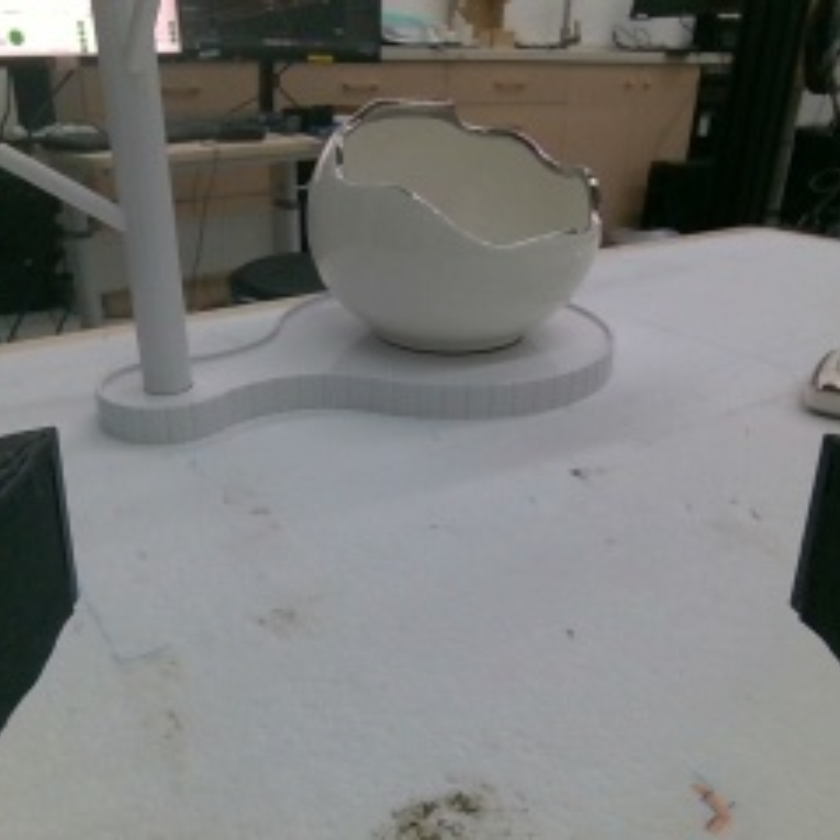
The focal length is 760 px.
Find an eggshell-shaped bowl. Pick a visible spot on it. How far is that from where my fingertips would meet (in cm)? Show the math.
Where the fingertips would meet: pixel (422, 470), depth: about 11.4 cm
Eggshell-shaped bowl: pixel (498, 225), depth: about 39.0 cm
Forward = object depth - fingertip depth = 39.0 - 11.4 = 27.6 cm
Right of the fingertips: about 6.3 cm
Down from the fingertips: about -10.7 cm
Distance = sqrt(forward^2 + right^2 + down^2) = sqrt(27.6^2 + 6.3^2 + (-10.7)^2) = 30.3 cm
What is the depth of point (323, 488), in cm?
26.6
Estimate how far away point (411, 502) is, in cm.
25.8
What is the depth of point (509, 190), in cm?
38.8
